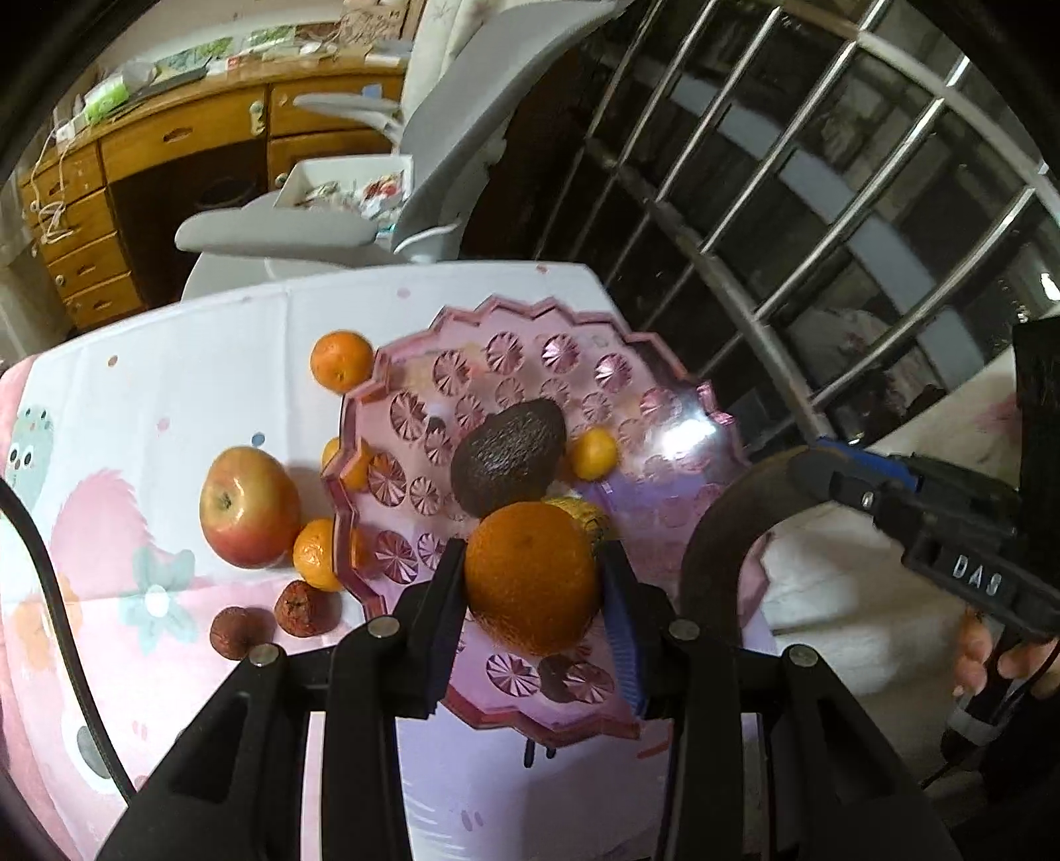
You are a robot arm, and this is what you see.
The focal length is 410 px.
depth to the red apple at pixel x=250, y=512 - 0.170m
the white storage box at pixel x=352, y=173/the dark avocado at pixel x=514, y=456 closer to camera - the dark avocado
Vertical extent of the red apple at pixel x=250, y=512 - 0.057m
